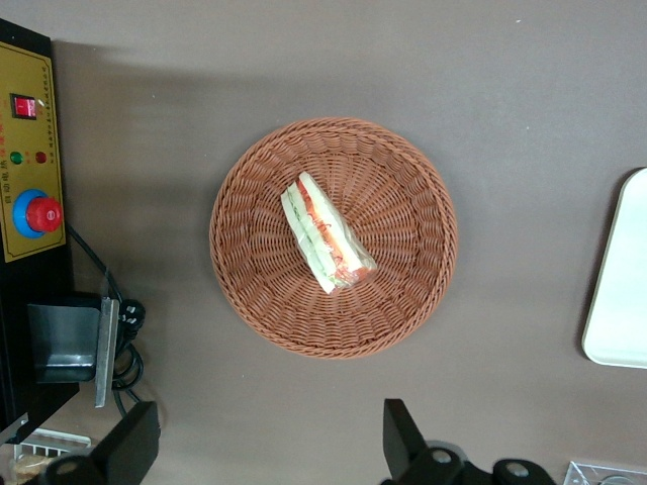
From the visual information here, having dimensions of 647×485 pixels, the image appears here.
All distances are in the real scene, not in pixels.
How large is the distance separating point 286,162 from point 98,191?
10.31 inches

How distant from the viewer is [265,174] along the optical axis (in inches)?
18.94

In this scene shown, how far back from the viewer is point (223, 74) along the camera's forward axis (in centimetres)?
48.4

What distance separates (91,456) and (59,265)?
510 millimetres

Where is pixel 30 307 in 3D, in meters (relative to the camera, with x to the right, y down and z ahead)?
(-0.360, 0.073, 0.474)

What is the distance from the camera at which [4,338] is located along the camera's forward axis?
44.2 cm

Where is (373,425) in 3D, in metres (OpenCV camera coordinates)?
(0.069, 0.262, 0.574)

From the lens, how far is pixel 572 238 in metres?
0.502

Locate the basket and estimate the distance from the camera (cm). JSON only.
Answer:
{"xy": [405, 293], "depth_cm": 50.0}

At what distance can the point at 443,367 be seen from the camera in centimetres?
54.8

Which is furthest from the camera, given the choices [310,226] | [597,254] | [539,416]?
[539,416]

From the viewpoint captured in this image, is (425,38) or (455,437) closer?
(425,38)

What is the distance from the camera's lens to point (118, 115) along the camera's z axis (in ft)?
1.647

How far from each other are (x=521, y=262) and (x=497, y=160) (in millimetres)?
137

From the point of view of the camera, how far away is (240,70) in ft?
1.581

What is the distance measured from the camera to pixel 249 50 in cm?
47.6

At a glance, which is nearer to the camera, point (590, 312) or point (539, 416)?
point (590, 312)

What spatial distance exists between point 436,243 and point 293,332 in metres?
0.210
